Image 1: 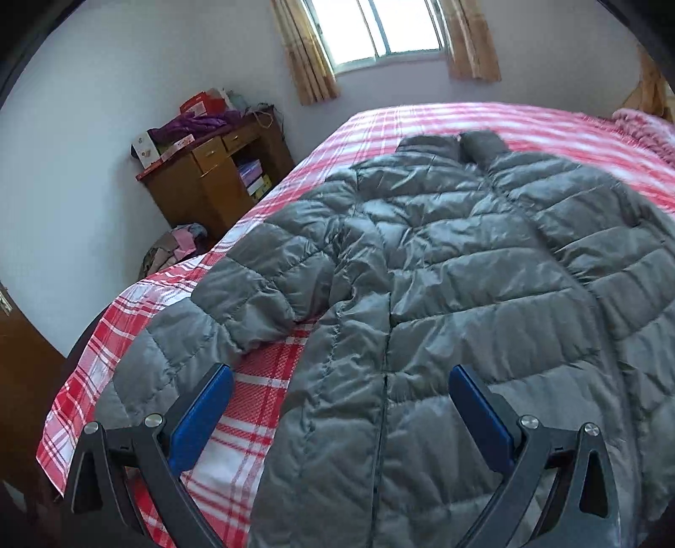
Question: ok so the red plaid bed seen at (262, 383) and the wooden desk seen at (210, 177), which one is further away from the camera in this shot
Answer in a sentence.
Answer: Comparing how far the red plaid bed seen at (262, 383) and the wooden desk seen at (210, 177) are from the camera, the farther is the wooden desk.

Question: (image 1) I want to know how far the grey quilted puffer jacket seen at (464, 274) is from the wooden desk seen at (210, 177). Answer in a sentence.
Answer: The distance of the grey quilted puffer jacket seen at (464, 274) from the wooden desk seen at (210, 177) is about 61.2 in.

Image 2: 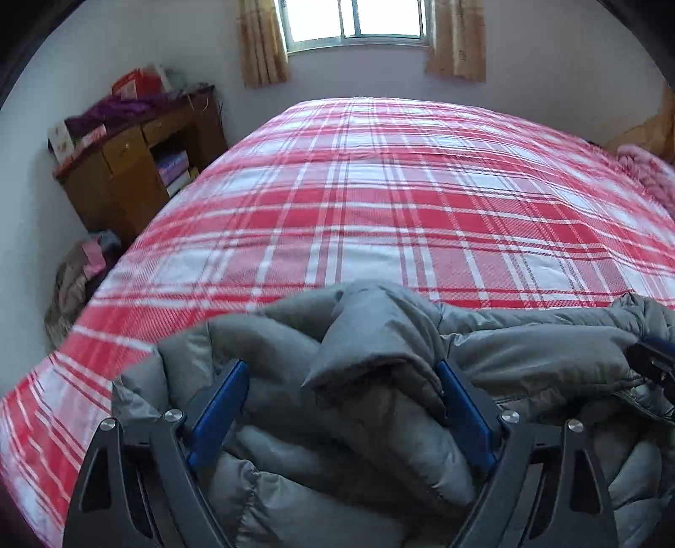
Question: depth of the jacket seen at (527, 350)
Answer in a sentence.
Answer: Relative to the camera, the jacket seen at (527, 350) sits at a depth of 3.9 in.

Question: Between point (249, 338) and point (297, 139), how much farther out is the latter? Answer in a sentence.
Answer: Point (297, 139) is more remote from the camera than point (249, 338) by 12.6 in.

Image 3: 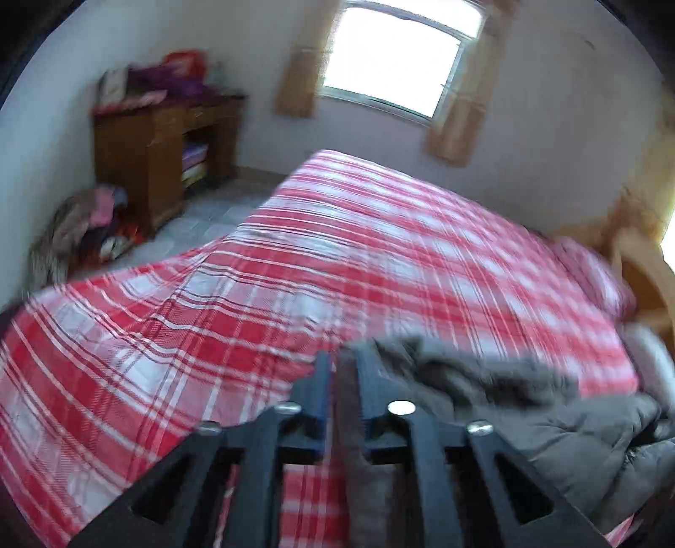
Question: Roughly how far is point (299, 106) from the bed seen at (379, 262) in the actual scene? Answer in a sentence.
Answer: The estimated distance from the bed seen at (379, 262) to point (299, 106) is 68.7 in.

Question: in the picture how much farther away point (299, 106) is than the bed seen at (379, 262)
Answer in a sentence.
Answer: Behind the bed seen at (379, 262), at a greater camera distance, sits point (299, 106), by 42.3 in.

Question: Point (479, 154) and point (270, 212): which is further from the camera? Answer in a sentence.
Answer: In this photo, of point (479, 154) and point (270, 212), the more distant one is point (479, 154).

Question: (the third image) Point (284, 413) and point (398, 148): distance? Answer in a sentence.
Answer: distance from point (284, 413) to point (398, 148) is roughly 84.2 in

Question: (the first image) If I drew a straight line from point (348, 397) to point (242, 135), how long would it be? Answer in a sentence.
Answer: Between point (348, 397) and point (242, 135), the distance is 75.1 in.

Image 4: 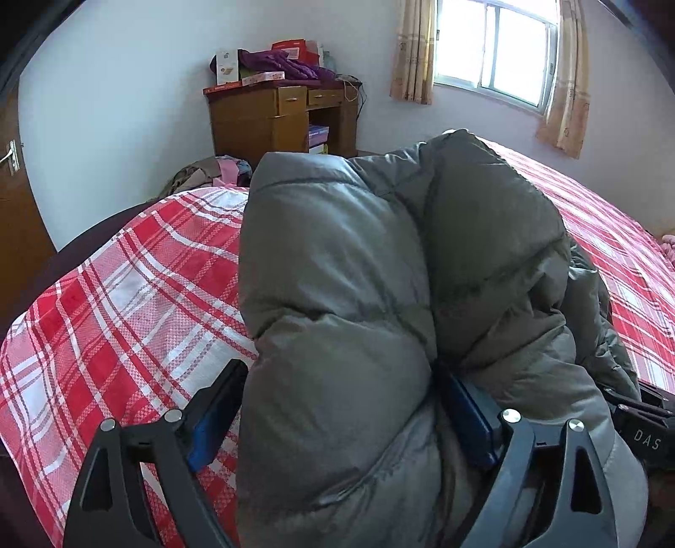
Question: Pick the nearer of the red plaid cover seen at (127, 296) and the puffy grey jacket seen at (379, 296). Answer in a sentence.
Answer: Of the puffy grey jacket seen at (379, 296) and the red plaid cover seen at (127, 296), the one nearer the lens is the puffy grey jacket.

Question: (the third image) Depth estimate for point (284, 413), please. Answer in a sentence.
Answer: The camera is separated from point (284, 413) by 2.9 in.

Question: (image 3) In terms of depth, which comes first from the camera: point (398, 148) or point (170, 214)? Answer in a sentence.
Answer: Of point (398, 148) and point (170, 214), the shallower in depth is point (170, 214).

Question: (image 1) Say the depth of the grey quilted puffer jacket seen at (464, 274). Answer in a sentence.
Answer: The estimated depth of the grey quilted puffer jacket seen at (464, 274) from the camera is 7.0 in.

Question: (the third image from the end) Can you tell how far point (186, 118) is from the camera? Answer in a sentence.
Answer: From the lens, point (186, 118) is about 45.0 in away.

